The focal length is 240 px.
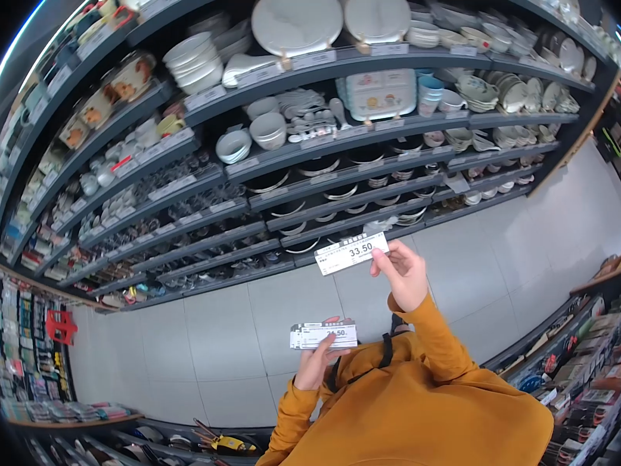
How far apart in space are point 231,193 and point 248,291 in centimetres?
95.0

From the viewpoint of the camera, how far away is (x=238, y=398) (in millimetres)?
1271

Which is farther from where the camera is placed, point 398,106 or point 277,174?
point 277,174

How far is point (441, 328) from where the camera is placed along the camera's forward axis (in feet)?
0.99

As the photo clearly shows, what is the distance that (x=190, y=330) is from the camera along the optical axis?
159.3 cm

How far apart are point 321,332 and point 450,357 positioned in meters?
0.24

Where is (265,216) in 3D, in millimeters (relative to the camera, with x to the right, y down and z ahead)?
(-202, -75, 1046)

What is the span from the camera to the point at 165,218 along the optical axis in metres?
0.95

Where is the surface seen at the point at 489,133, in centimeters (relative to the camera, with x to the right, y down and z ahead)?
(100.7, -57.4, 98.2)

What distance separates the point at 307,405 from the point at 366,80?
830 mm

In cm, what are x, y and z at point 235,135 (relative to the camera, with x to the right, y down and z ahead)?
(-25.2, -32.3, 71.7)

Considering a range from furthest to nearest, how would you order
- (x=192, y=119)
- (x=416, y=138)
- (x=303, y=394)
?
(x=416, y=138), (x=192, y=119), (x=303, y=394)

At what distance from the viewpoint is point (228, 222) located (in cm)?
108.6

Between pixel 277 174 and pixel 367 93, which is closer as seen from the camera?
pixel 367 93

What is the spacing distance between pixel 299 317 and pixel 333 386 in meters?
1.03

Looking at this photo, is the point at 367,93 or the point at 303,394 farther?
the point at 367,93

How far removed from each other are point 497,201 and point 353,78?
5.259ft

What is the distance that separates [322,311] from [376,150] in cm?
106.1

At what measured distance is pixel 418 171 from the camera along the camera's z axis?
3.373 feet

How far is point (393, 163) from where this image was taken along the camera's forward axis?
86.4 centimetres

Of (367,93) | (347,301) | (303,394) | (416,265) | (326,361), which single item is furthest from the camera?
(347,301)

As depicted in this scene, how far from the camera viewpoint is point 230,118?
81.7cm

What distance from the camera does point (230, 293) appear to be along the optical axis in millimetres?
1625
